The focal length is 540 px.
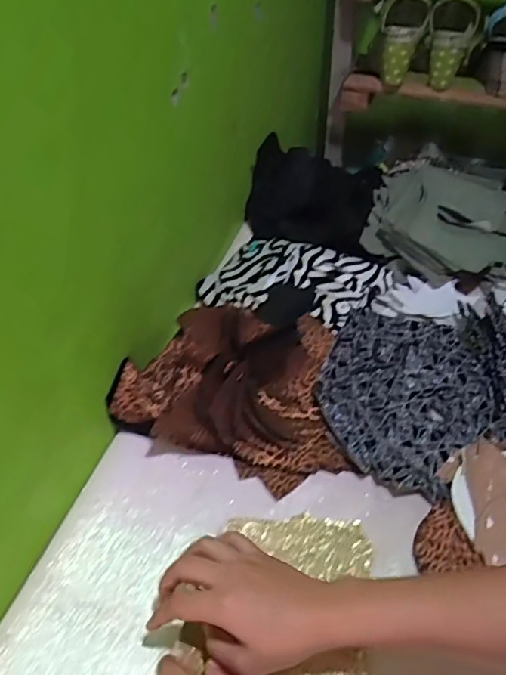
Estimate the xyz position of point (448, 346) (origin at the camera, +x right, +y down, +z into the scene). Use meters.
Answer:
(0.232, 0.011, 0.632)

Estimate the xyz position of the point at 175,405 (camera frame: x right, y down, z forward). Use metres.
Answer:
(-0.073, 0.064, 0.513)

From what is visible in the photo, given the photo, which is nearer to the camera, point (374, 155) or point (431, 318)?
point (431, 318)

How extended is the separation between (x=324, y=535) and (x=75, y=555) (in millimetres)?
219

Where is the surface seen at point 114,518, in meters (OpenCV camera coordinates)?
(-0.127, 0.166, 0.503)

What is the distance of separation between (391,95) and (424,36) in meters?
0.14

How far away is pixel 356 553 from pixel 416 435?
0.14 m

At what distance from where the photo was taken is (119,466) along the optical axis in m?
0.54

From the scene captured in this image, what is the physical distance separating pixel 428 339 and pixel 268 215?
30.9cm

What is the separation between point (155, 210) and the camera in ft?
2.23

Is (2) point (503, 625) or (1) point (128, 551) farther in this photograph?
(1) point (128, 551)

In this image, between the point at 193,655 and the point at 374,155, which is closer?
the point at 193,655

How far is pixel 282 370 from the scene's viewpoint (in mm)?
581

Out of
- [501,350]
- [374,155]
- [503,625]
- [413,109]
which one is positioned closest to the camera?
[503,625]

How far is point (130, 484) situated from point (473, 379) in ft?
1.26

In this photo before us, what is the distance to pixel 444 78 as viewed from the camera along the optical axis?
3.106 ft

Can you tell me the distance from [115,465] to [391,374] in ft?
1.00

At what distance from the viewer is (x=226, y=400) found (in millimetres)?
534

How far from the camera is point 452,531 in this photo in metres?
0.48

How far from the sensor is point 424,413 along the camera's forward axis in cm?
55.8

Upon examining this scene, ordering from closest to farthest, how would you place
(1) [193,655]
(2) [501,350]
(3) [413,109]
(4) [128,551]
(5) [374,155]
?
1. (1) [193,655]
2. (4) [128,551]
3. (2) [501,350]
4. (3) [413,109]
5. (5) [374,155]

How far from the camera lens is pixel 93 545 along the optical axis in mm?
483

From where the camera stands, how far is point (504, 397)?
0.57 meters
